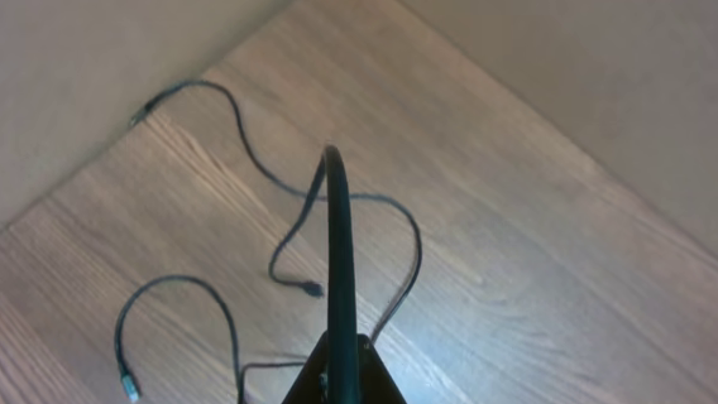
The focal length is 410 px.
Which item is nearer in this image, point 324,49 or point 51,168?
point 51,168

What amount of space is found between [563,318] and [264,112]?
1.566 feet

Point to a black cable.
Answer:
(417, 248)

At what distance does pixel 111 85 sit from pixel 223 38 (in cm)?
16.9

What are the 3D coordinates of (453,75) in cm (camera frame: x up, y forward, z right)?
(19.0, 61.8, 14.0)

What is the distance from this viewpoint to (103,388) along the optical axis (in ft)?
1.439

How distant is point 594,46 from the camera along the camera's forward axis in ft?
1.621

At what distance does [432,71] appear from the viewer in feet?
2.022

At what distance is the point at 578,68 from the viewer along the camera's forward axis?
52.8 cm

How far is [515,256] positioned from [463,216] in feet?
0.281

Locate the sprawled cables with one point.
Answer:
[239,120]

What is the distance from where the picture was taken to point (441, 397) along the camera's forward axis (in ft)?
1.578

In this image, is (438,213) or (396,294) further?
(438,213)

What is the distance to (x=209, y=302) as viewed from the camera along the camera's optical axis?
479 mm

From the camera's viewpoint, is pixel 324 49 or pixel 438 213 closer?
pixel 438 213

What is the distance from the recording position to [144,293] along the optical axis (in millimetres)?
473

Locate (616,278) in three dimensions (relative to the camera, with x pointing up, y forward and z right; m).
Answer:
(-0.103, 0.554, 0.346)

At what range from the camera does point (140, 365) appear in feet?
1.477

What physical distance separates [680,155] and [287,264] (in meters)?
0.508
